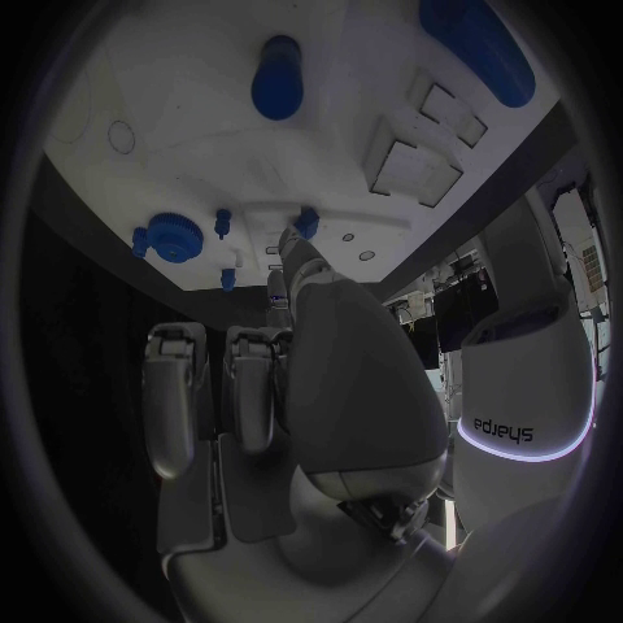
1. Straight-line distance, point x=173, y=301 to point x=353, y=249? Give it in m. Return JSON.
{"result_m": 0.388}
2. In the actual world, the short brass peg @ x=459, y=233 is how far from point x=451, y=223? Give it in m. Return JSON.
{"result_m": null}
3. The small blue peg @ x=306, y=222 or point x=403, y=162: which one is nearer the camera? Return JSON.
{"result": "point x=403, y=162"}
